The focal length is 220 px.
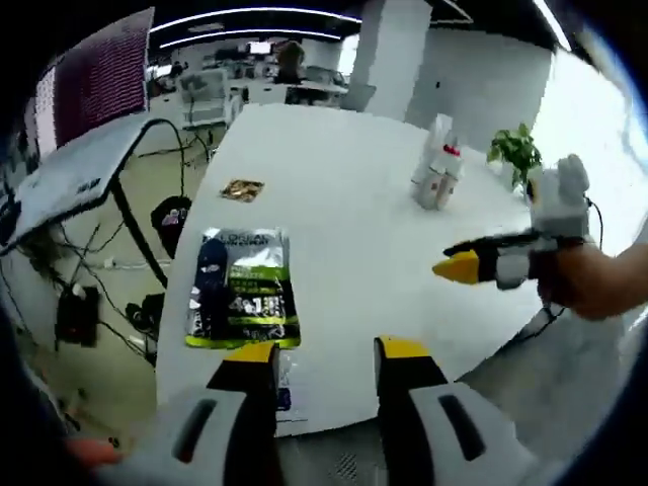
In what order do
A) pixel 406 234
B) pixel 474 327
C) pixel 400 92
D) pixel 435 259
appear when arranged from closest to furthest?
pixel 474 327 < pixel 435 259 < pixel 406 234 < pixel 400 92

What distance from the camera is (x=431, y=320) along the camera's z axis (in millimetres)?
247

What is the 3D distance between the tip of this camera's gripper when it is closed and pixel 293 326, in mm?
90

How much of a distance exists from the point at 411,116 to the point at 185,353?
3362 millimetres

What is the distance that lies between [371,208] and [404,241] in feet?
0.31

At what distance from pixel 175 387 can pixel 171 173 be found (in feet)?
6.81

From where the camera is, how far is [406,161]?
742 mm

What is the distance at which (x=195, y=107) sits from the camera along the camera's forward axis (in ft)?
4.12

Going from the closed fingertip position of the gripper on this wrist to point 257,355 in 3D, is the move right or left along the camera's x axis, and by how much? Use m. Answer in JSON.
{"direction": "left", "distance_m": 0.031}

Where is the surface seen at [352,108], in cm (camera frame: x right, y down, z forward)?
(28.4, -152.0, 206.2)

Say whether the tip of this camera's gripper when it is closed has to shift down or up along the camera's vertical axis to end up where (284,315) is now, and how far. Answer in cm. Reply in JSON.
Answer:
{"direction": "down", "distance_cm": 2.3}

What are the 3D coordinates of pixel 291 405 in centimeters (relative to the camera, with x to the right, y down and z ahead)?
(-3.2, 14.2, 14.5)

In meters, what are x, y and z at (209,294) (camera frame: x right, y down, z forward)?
(-0.126, 0.054, 0.198)

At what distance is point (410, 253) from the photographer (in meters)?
0.34

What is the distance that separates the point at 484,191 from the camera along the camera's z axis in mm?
833

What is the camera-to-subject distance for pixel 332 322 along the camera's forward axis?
218 millimetres

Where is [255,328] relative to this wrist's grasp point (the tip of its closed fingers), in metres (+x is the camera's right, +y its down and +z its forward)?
(-0.068, 0.033, 0.064)

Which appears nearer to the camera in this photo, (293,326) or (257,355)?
(257,355)

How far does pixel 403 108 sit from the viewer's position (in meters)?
2.44

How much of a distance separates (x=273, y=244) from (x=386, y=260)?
0.16 m

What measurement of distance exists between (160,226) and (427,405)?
3.564ft

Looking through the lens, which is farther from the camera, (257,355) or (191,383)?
(191,383)

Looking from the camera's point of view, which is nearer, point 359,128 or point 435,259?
point 435,259

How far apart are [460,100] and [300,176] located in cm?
333.2

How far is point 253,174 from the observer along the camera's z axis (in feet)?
1.29

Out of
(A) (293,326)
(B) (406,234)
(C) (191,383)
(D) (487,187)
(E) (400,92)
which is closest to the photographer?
(C) (191,383)

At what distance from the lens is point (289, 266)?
0.26 metres
